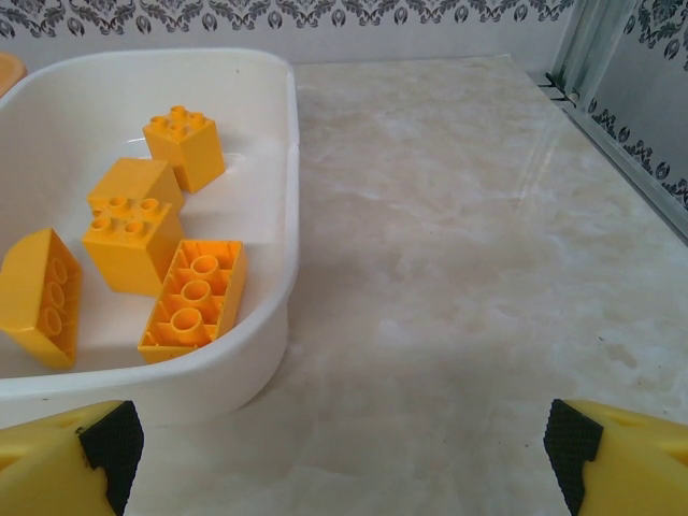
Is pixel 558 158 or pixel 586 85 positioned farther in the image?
pixel 586 85

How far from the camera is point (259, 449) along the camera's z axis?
17.0cm

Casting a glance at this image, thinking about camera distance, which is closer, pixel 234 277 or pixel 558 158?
pixel 234 277

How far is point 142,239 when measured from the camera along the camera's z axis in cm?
19.5

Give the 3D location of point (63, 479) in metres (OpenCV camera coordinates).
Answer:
(-0.045, 0.035, 0.068)

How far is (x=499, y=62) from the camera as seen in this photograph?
0.431 meters

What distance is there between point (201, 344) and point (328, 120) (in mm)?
230

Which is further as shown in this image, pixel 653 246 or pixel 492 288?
pixel 653 246

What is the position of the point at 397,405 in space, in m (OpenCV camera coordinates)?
(0.023, 0.062, 0.183)

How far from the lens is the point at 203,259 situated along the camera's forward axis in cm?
20.5

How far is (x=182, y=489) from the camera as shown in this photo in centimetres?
15.9

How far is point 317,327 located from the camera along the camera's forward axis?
0.210 meters

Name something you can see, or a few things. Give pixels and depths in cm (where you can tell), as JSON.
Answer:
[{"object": "white bin", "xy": [259, 356]}, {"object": "bench", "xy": [452, 215], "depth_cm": 26.8}, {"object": "yellow bricks", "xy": [132, 240], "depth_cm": 19.4}]

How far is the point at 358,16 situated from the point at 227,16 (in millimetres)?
122

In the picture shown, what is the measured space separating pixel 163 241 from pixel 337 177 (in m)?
0.130

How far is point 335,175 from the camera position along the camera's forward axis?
0.295m

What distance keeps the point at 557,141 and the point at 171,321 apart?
1.012 ft

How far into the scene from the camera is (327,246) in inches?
9.76
